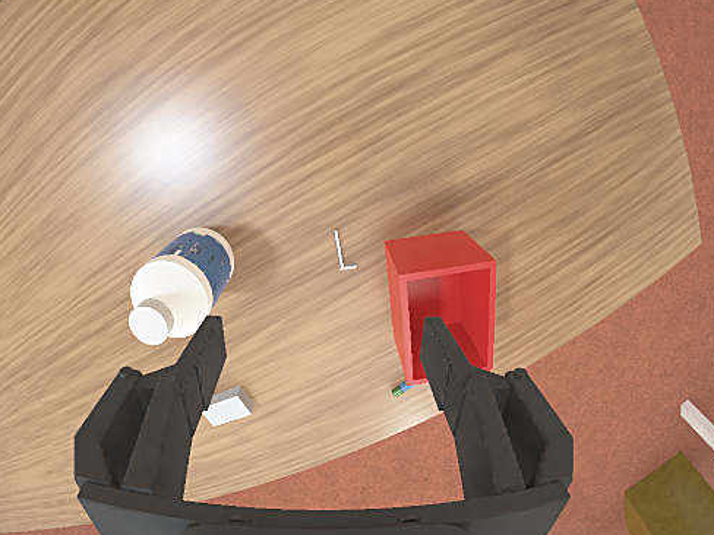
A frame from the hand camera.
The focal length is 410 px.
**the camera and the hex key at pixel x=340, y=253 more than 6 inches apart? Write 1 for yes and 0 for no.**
1

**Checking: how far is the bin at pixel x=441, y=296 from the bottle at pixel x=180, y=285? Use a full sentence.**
A string stretched from the bin at pixel x=441, y=296 to the bottle at pixel x=180, y=285 would measure 9.7 inches.

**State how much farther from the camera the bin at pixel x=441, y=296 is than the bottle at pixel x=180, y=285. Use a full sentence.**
The range offset of the bin at pixel x=441, y=296 beyond the bottle at pixel x=180, y=285 is 5.1 inches.

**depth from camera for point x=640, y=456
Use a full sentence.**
In this image, the depth of point x=640, y=456 is roughly 65.4 inches.

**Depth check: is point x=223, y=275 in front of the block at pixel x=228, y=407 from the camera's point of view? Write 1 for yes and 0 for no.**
1

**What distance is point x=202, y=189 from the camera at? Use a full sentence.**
The range from the camera to point x=202, y=189 is 13.9 inches.

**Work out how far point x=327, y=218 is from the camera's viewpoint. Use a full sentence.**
In camera coordinates, point x=327, y=218 has a depth of 14.6 inches.

